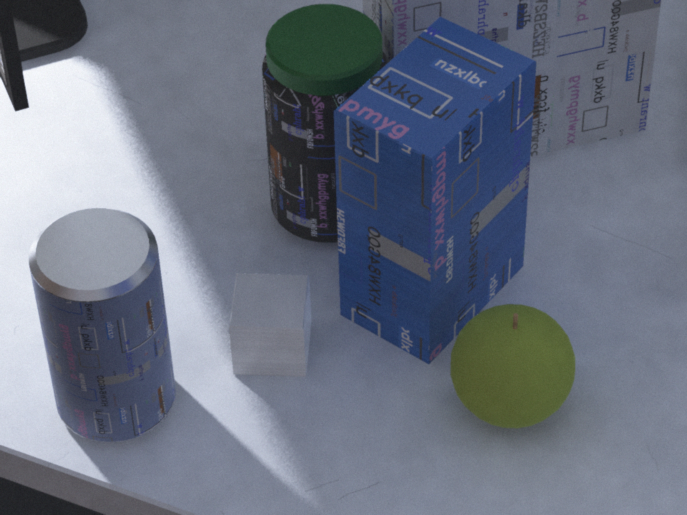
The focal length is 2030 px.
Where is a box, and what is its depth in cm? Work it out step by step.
Location: (433, 187)
Endpoints: (417, 357), (439, 16)
Apparent size = √((439 − 417)² + (357 − 16)²) = 342 px
Real size ≈ 19.1 cm
Depth = focal length × real size ÷ apparent size = 2030 × 19.1 ÷ 342 = 113.4 cm
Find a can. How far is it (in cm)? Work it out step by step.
Location: (104, 323)
Endpoints: (43, 337), (165, 313)
Apparent size = √((165 − 43)² + (337 − 313)²) = 124 px
Real size ≈ 6.4 cm
Depth = focal length × real size ÷ apparent size = 2030 × 6.4 ÷ 124 = 104.8 cm
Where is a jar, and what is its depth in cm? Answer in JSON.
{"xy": [304, 104], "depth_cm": 111.7}
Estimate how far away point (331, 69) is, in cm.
110.8
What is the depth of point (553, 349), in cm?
106.7
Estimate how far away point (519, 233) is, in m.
1.16
